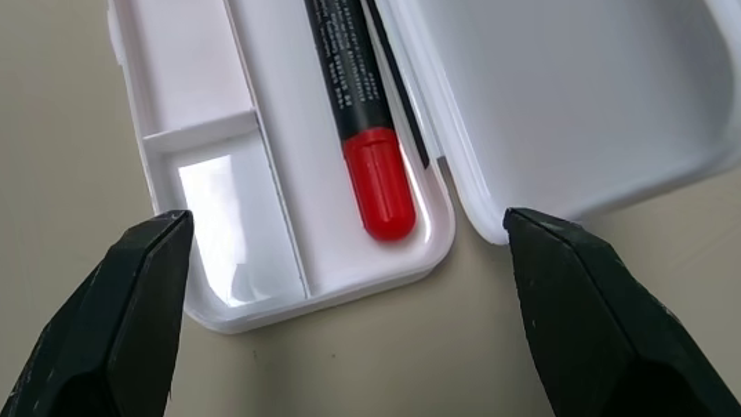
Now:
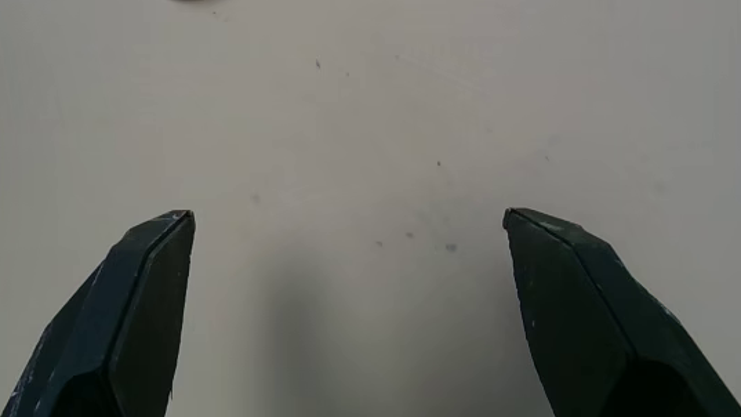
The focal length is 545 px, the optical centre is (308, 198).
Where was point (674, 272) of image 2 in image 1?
out of view
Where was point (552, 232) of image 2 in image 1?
on the gripper
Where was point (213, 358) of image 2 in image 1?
out of view
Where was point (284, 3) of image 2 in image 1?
[341, 362]
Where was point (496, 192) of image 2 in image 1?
out of view
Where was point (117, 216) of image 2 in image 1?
out of view
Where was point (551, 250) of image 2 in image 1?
on the gripper
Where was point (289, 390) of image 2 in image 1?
out of view
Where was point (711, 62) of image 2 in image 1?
out of view
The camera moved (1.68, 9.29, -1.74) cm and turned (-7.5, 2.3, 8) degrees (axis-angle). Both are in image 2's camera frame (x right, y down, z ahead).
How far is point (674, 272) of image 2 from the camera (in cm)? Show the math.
Same point in image 1: out of view, so can't triangulate
Estimated depth ≈ 17.0 cm
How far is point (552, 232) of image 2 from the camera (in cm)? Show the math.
Same point in image 1: it moves with the camera, so can't triangulate
Estimated depth ≈ 10.1 cm
